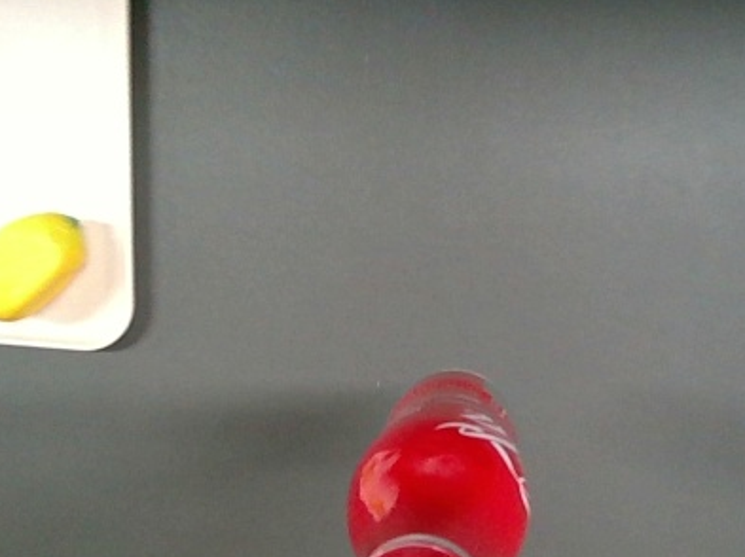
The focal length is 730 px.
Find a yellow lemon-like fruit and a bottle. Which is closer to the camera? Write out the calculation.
Yellow lemon-like fruit: at (33, 256), depth ~ 45.4 cm
Bottle: at (436, 506), depth ~ 18.4 cm
Depths: 18.4 < 45.4
Closer to the camera: bottle
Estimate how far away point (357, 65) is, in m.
0.470
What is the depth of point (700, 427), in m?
0.520
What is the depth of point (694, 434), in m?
0.522
